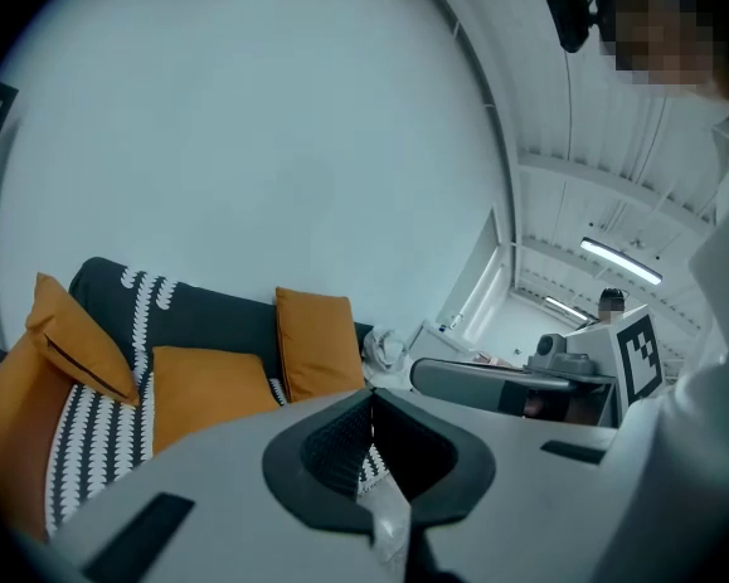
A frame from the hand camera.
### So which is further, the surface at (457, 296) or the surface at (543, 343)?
My answer is the surface at (457, 296).

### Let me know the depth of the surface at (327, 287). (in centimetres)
Maybe 91.2 centimetres.

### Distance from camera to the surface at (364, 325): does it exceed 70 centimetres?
yes

